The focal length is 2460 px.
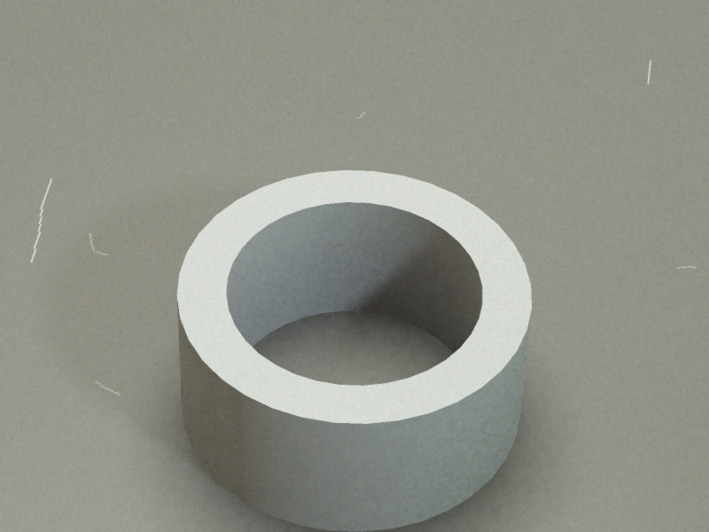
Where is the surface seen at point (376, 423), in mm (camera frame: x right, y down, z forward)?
(6, 44, 691)

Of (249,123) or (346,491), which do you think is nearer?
(346,491)

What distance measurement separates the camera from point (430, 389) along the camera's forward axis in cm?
70.0

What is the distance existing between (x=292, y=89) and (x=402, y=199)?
12.2 cm

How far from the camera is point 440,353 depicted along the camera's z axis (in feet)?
2.55

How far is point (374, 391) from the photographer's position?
0.70m

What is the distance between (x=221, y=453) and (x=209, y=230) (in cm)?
6.9

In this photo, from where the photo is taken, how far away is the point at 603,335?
0.78 metres

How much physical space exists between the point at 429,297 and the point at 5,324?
135 mm

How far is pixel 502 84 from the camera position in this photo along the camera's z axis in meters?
0.87

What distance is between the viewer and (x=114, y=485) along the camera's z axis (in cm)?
73.5

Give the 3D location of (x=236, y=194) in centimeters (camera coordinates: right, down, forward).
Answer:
(-4.0, -2.4, 82.5)

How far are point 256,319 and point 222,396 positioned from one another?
0.07 m

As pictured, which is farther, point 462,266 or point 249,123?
point 249,123

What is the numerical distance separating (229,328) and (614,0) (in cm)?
25.8

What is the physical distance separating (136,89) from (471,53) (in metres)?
0.12

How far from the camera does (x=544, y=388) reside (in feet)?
2.51

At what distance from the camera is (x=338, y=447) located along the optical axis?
698 mm

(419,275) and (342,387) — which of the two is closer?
(342,387)

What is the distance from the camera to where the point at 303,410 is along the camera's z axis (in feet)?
2.27

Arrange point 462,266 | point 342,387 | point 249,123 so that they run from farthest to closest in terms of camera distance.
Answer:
point 249,123
point 462,266
point 342,387

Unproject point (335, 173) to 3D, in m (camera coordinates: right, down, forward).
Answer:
(-0.006, -0.029, 0.763)

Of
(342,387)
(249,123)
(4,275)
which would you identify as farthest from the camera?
(249,123)
